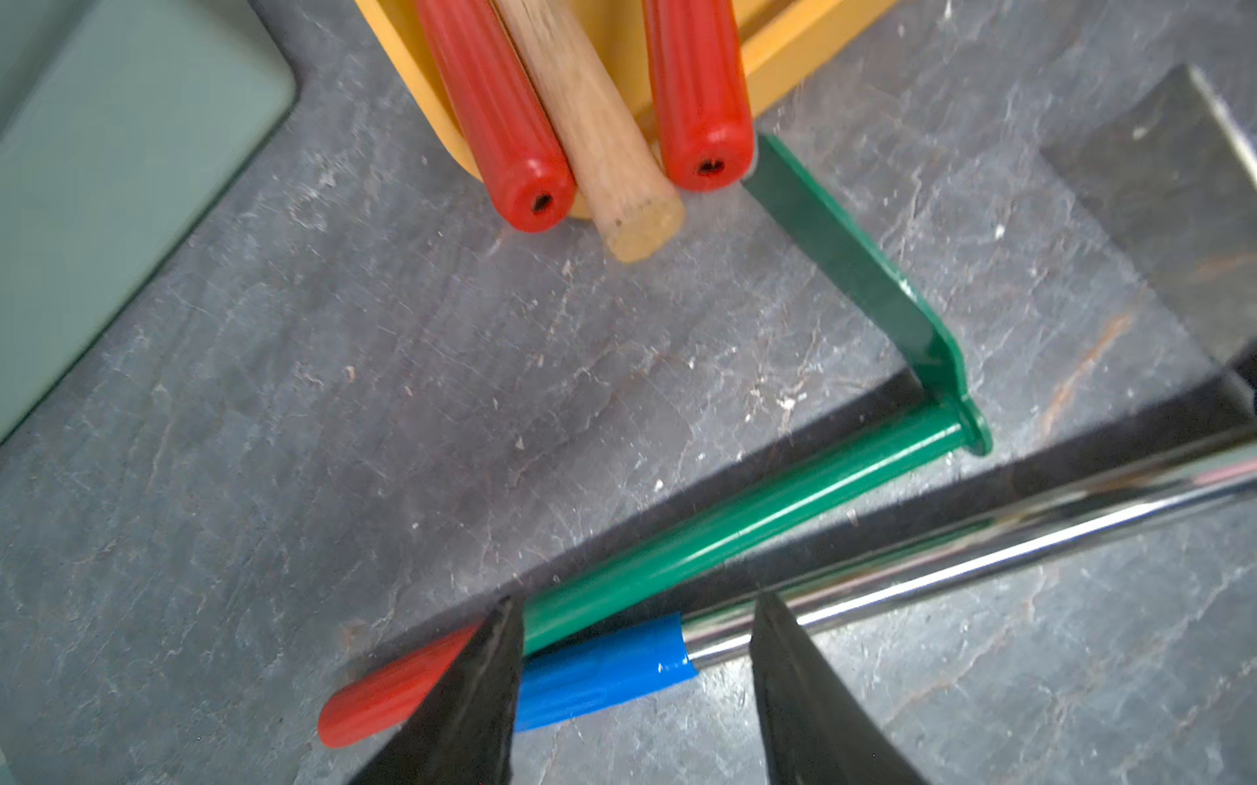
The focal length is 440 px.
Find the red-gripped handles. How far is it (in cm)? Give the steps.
Pixel: (489, 103)
Edges: (459, 125), (535, 91)
Size in the image = √((535 - 459)² + (125 - 91)²) = 83 px
Physical size ≈ 2.5 cm
Depth = focal length × physical size / size in the image = 440 × 2.5 / 83 = 13.3 cm
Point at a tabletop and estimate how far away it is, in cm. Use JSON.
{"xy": [342, 407], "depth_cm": 25.4}
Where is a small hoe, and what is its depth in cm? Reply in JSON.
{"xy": [747, 524], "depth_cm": 18.5}
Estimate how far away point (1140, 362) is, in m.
0.177
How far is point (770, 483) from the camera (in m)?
0.187
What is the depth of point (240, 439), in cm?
26.8
